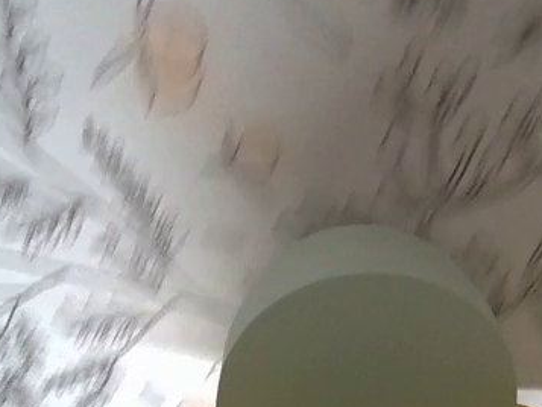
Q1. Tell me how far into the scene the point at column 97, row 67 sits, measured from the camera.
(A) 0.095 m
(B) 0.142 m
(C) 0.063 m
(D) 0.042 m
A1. (A) 0.095 m

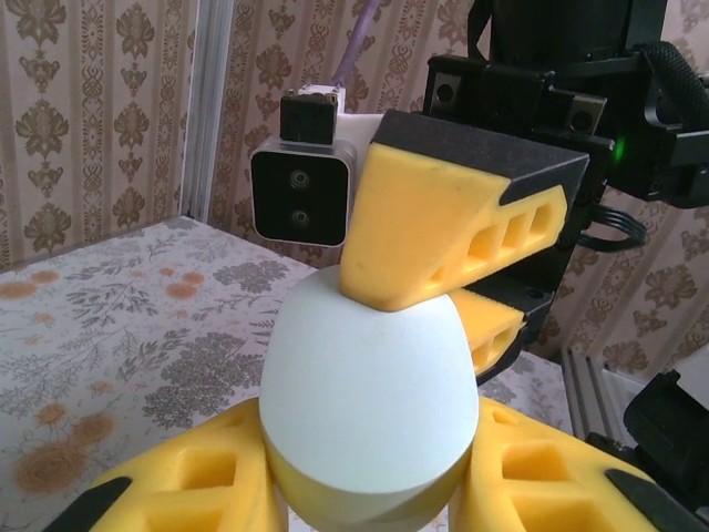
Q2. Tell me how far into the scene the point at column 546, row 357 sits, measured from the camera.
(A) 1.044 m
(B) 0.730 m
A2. (B) 0.730 m

